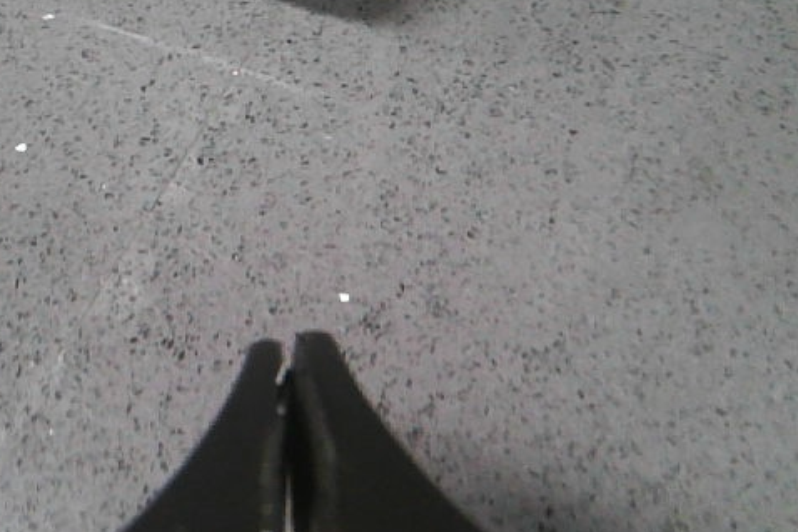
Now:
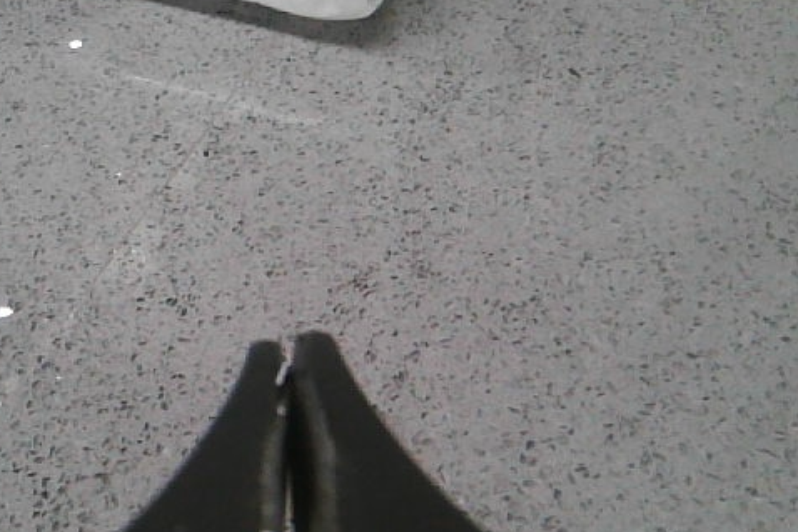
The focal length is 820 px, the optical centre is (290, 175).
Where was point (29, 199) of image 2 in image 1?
[5, 216]
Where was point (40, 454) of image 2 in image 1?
[34, 519]
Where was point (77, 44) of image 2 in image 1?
[49, 16]
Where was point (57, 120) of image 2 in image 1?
[32, 116]
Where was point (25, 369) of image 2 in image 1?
[13, 422]
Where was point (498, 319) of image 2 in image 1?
[518, 369]
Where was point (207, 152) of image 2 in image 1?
[202, 159]
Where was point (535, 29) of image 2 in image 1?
[566, 6]
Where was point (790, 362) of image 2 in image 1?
out of view
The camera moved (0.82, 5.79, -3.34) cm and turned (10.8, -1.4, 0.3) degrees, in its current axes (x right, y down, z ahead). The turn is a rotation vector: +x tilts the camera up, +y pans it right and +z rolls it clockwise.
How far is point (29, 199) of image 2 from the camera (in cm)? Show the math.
In image 1: (5, 216)
Lens distortion: small
Corrected for the turn = (5, 216) rotated by (-10.8, 1.4, -0.3) degrees = (20, 375)
Parallax in y = 375 − 199 = 176 px
Pixels from centre = 375 − 175 = 200 px
Depth = (focal length × move down − pixels from centre × move ahead) ÷ parallax = (820 × 5.79 − 200 × (-3.34)) ÷ 176 = (4747.8 − (-668)) ÷ 176 = 5415.8 ÷ 176 = 30.8 cm
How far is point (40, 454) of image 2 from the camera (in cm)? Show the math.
In image 1: (34, 519)
Lens distortion: small
Corrected for the turn = (34, 519) rotated by (-10.8, 1.4, -0.3) degrees = (32, 717)
Parallax in y = 717 − 454 = 263 px
Pixels from centre = 717 − 175 = 542 px
Depth = (focal length × move down − pixels from centre × move ahead) ÷ parallax = (820 × 5.79 − 542 × (-3.34)) ÷ 263 = (4747.8 − (-1810.28)) ÷ 263 = 6558.08 ÷ 263 = 24.9 cm
